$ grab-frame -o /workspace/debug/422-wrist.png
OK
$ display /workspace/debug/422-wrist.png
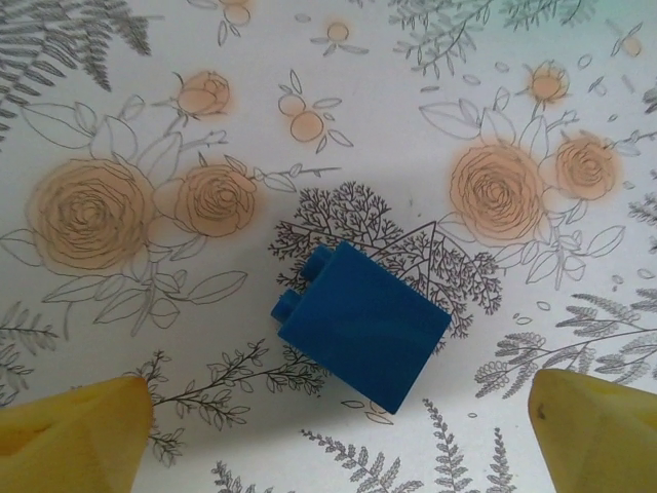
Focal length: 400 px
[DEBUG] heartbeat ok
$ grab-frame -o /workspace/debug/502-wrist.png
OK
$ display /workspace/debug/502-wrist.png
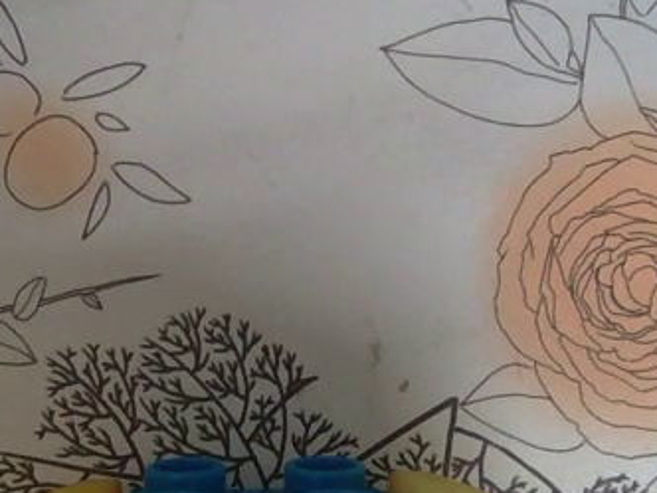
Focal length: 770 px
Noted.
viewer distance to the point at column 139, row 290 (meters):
0.096
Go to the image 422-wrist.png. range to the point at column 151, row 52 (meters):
0.145
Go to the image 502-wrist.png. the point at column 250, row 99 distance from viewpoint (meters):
0.099
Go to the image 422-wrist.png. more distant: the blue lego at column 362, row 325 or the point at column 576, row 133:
point at column 576, row 133
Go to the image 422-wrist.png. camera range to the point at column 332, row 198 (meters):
0.146
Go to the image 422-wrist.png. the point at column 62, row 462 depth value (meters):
0.067
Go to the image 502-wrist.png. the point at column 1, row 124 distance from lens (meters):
0.095
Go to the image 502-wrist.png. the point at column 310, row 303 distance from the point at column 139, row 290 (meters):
0.022
